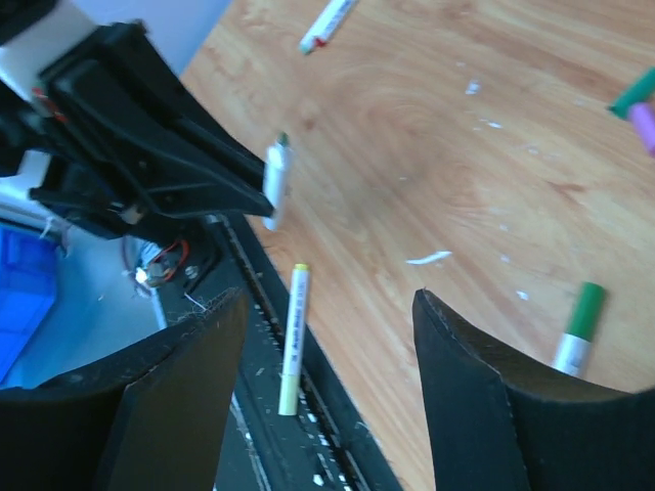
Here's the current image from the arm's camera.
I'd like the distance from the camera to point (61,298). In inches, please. Approx. 28 inches.
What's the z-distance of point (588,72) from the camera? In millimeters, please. Approx. 275 millimeters.
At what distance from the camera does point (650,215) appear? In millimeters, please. Approx. 229 millimeters.
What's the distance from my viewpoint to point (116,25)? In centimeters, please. Approx. 24 centimeters.
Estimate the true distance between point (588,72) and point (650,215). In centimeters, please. Approx. 11 centimeters.
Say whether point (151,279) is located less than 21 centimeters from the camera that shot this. No.
